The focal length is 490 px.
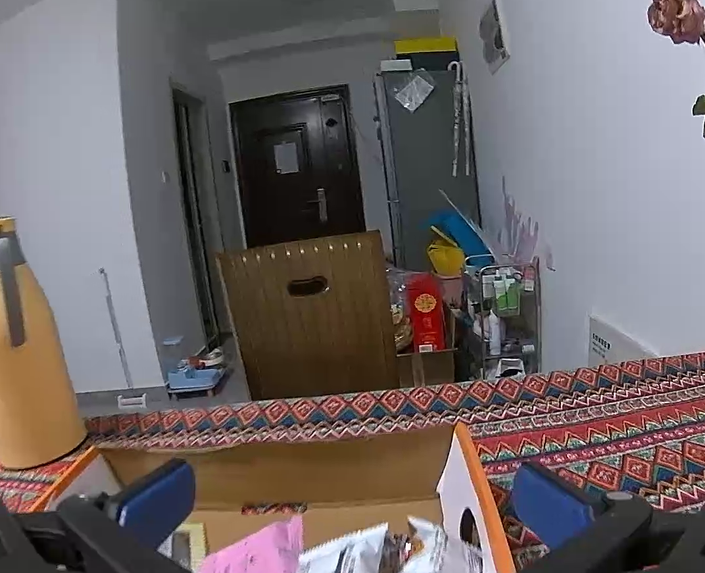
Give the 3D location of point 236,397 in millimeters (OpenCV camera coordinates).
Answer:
(-655, 611, 2650)

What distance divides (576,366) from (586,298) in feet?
0.884

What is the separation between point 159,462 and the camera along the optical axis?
0.385m

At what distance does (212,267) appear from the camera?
3860 millimetres

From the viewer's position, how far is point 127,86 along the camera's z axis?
252.6 cm

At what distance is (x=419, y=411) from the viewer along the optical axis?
21.50 inches

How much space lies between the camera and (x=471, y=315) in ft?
6.671

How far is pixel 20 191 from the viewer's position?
2.522 m

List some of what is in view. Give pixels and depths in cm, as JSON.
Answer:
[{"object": "patterned woven tabletop", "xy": [651, 434], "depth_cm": 41.3}, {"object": "open cardboard box", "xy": [289, 467], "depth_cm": 37.8}]

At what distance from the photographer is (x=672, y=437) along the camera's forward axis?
15.66 inches

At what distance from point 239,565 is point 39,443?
1.268 ft

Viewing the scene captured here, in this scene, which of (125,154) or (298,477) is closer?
(298,477)

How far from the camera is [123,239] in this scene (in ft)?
8.470

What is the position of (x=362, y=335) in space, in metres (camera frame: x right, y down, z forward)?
(0.022, 0.116, 1.153)

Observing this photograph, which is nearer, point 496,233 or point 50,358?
point 50,358

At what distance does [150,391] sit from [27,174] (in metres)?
1.594

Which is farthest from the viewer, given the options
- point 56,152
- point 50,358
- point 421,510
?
point 56,152

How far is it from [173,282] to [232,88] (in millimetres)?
2406
